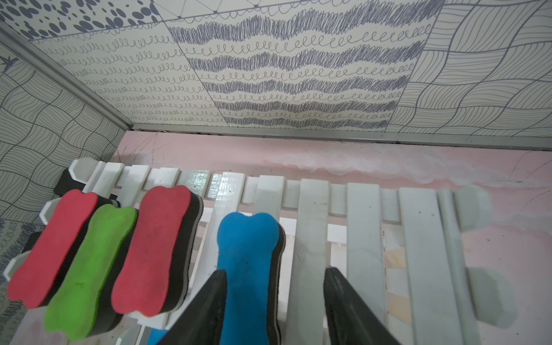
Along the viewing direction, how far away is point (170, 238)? 0.119 m
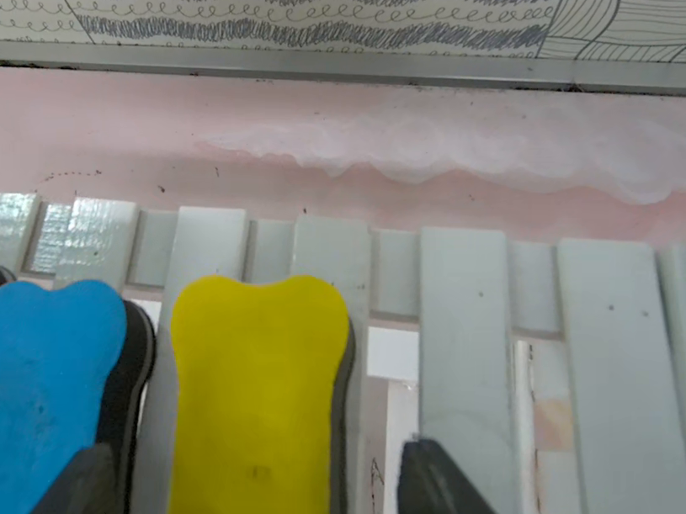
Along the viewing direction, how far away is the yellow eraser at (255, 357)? 0.116 m
